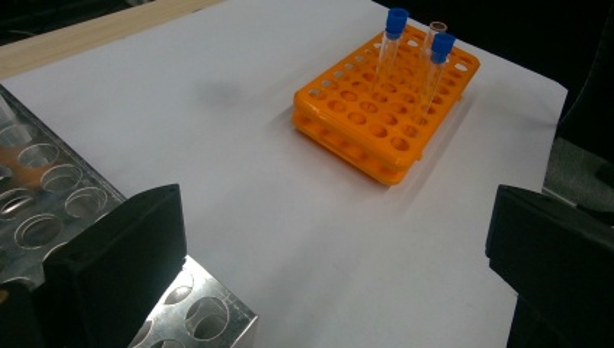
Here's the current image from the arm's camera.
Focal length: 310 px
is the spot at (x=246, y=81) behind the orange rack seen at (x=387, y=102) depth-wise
Yes.
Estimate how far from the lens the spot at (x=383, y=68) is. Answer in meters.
Around 0.281 m.
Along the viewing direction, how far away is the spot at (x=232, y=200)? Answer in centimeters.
Around 26.8 cm.
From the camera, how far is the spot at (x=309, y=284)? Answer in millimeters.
Around 234 mm.
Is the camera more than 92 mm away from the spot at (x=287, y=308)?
Yes.
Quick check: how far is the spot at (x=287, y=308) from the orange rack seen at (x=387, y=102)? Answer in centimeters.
Around 20.9 cm.
